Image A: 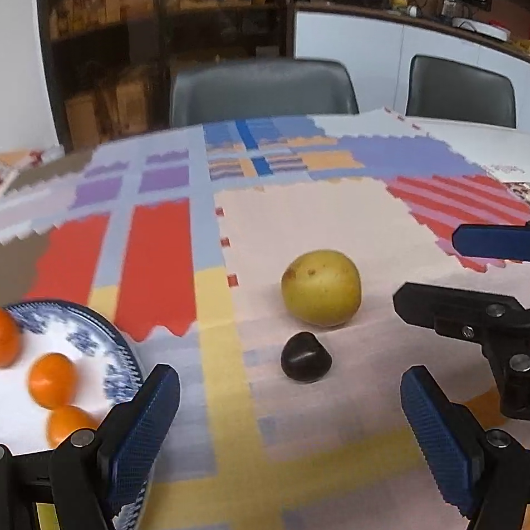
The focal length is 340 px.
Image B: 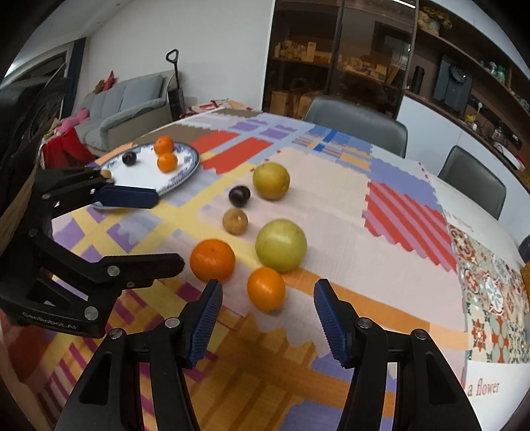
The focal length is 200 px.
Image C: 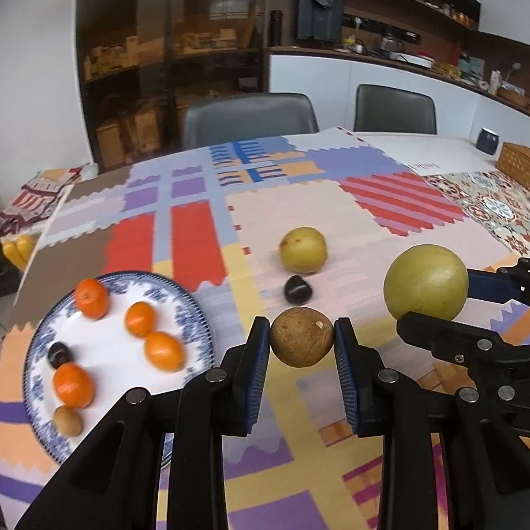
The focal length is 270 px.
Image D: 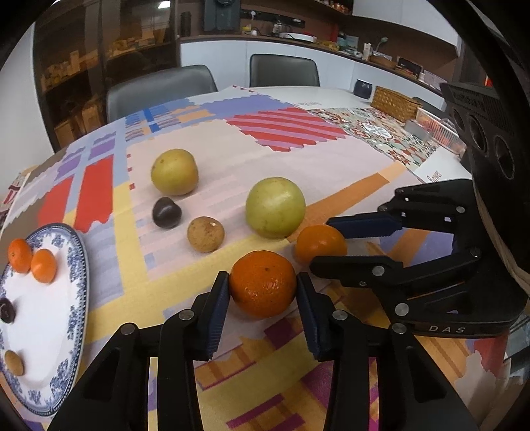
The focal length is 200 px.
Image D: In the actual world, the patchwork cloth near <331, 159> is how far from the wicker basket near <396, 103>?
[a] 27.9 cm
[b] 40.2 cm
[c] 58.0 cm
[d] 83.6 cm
c
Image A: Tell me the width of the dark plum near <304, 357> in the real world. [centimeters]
2.6 cm
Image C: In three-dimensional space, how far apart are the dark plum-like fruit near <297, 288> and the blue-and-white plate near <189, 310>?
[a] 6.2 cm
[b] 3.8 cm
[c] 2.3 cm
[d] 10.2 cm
d
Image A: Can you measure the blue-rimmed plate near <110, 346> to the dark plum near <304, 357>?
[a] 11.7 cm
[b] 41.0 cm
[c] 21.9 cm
a
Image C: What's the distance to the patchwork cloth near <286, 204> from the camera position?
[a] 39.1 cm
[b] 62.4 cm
a
